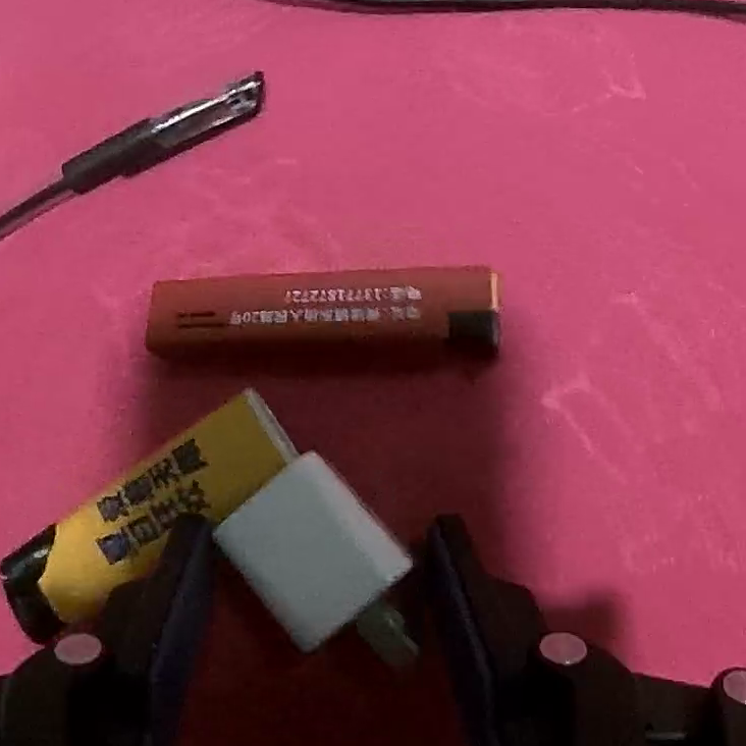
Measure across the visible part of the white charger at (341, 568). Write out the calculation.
True size ≈ 2.5 cm
Edge pixels: (280, 622), (386, 530)
Apparent size = √((386 − 280)² + (622 − 530)²) = 140 px
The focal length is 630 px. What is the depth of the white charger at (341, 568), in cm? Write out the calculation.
Depth = focal length × true size ÷ apparent size = 630 × 2.5 ÷ 140 = 11.2 cm
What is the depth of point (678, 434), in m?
0.121
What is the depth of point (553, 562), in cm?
12.0
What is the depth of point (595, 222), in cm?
13.8
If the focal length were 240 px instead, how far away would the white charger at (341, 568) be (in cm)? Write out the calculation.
Depth = focal length × true size ÷ apparent size = 240 × 2.5 ÷ 140 = 4.3 cm
